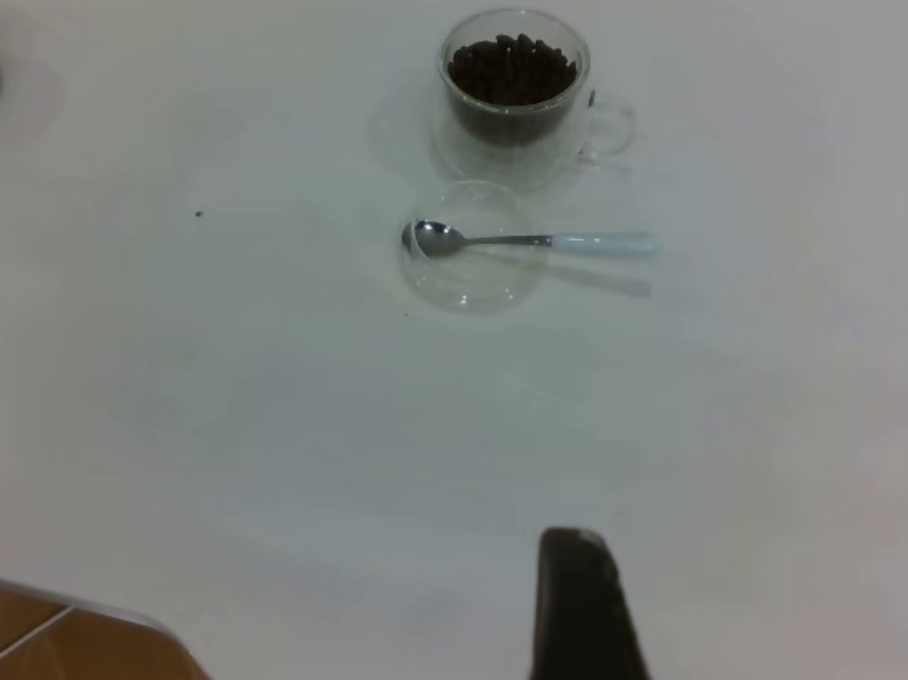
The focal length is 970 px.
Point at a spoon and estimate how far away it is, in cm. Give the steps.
Location: (438, 239)
Endpoints: (401, 238), (656, 238)
Size in pixels = 656 - 401 = 255 px
True size ≈ 14.8 cm
Depth = focal length * true size / size in pixels = 970 * 14.8 / 255 = 56.3 cm
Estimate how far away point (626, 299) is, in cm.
54.8
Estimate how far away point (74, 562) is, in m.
0.478
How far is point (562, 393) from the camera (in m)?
0.519
